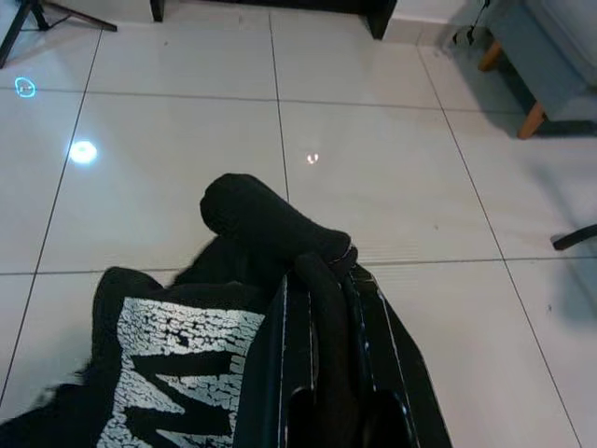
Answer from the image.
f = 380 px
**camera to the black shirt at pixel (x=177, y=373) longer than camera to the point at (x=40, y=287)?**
nope

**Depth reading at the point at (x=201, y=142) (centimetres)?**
98.2 centimeters

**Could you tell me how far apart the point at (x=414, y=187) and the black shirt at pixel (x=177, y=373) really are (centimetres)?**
96.2 centimeters

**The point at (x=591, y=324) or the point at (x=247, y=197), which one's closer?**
the point at (x=247, y=197)

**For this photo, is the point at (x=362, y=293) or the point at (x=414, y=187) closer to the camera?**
the point at (x=362, y=293)

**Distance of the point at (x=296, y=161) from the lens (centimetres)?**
99.7 centimeters

